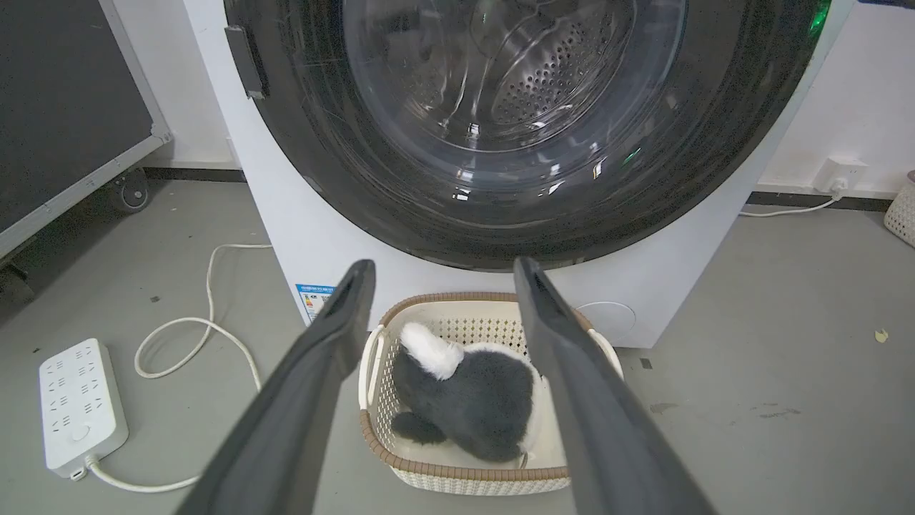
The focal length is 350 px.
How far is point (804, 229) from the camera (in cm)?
89.2
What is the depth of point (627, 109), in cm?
36.0
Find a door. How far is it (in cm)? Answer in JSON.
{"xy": [400, 208], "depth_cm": 39.4}
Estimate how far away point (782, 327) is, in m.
0.660
